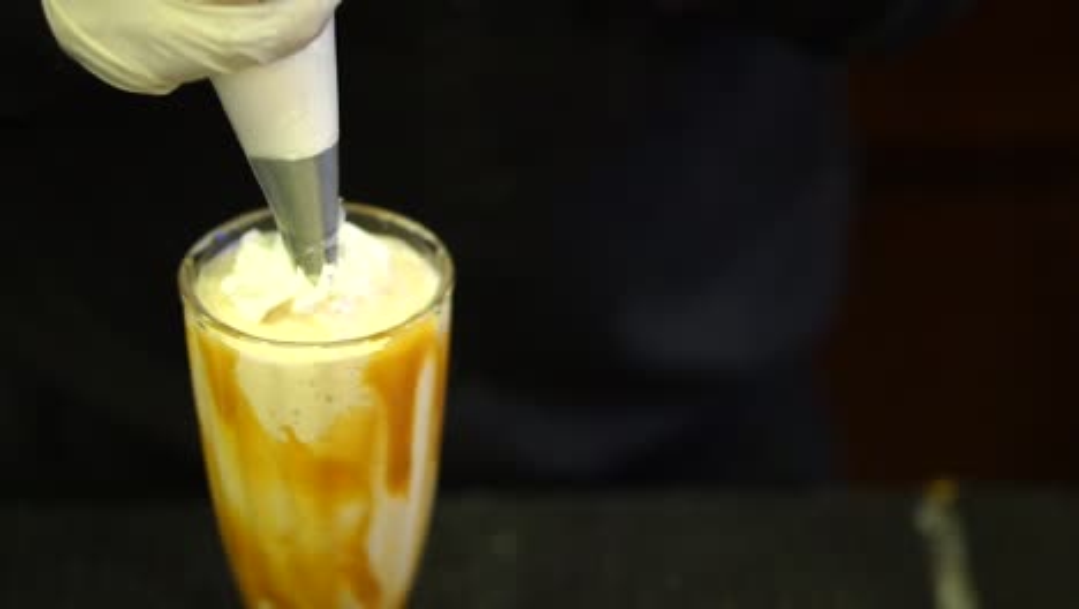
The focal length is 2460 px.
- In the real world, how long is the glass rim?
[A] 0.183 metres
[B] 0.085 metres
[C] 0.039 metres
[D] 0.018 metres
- B
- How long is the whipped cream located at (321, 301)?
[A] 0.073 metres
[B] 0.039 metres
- A
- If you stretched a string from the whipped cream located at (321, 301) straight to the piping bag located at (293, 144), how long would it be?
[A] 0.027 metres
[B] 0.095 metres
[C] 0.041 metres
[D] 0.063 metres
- D
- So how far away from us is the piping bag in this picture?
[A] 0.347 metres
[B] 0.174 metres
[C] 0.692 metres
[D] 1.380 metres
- C
